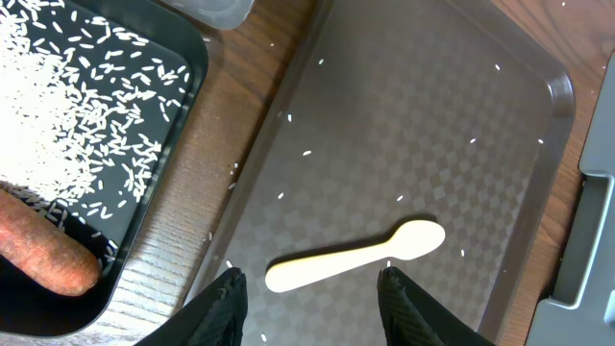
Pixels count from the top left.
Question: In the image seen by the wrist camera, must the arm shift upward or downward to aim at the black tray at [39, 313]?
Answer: down

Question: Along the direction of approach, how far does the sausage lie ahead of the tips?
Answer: 6.2cm

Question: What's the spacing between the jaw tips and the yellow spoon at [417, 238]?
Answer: 20.5cm

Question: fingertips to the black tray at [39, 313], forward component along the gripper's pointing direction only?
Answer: 5.0cm

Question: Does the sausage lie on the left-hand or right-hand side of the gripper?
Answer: left

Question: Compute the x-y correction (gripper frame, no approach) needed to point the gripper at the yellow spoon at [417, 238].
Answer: right 9.5cm, then down 10.1cm

